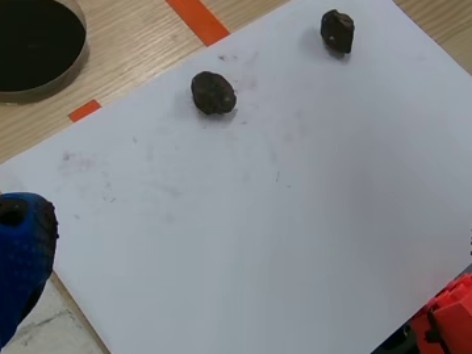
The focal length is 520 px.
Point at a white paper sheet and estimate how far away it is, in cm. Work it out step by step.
Position in the image: (296, 200)
Opposite edges: (193, 55), (389, 334)
Size in pixels = √((389 - 193)² + (334 - 55)²) = 341 px
Real size ≈ 21.2 cm
Depth = focal length × real size / size in pixels = 520 × 21.2 / 341 = 32.3 cm
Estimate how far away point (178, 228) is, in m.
0.30
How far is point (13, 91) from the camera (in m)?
0.32
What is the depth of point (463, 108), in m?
0.35
